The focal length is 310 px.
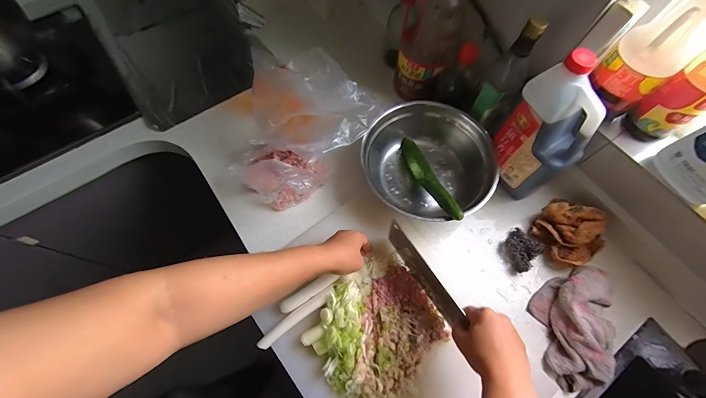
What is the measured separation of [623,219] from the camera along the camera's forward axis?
0.610 m

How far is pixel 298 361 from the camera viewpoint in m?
0.509

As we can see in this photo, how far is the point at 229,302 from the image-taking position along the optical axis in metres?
0.342

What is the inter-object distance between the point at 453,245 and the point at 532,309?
0.169 meters

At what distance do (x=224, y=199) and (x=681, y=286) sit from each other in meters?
0.862

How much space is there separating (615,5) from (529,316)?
1.622 ft

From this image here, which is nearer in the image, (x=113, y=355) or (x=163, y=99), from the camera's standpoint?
(x=113, y=355)

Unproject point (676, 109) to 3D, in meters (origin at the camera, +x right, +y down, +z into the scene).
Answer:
(0.484, -0.134, 0.465)

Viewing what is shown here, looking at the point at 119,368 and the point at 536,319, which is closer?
the point at 119,368

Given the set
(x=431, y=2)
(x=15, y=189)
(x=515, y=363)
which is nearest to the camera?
(x=515, y=363)

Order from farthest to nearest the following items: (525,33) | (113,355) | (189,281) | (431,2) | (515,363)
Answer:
(431,2) → (525,33) → (515,363) → (189,281) → (113,355)

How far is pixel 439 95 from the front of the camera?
0.658 meters

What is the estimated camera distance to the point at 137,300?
28.3cm

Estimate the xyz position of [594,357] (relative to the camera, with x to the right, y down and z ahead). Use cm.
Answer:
(37.8, 24.8, 48.7)

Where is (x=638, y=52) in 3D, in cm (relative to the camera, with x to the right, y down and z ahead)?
(40.4, -20.7, 44.1)

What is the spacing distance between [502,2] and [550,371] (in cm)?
64.6

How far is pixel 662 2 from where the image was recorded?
0.463 m

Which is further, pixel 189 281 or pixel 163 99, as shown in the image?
pixel 163 99

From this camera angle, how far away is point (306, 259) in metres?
0.409

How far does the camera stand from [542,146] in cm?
52.1

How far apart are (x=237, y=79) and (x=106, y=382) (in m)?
0.703

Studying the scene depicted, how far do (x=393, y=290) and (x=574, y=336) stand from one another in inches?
11.68

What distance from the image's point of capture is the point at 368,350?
0.492 metres
